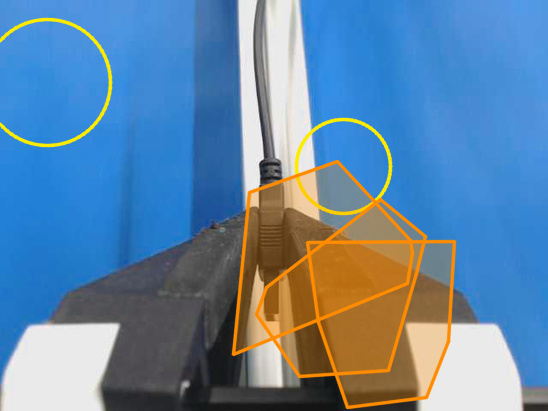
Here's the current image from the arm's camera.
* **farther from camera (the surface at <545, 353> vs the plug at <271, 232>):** surface at <545, 353>
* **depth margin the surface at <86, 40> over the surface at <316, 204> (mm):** 56
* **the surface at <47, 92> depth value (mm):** 262
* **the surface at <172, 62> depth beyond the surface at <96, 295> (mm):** 200
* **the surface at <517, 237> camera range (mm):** 244
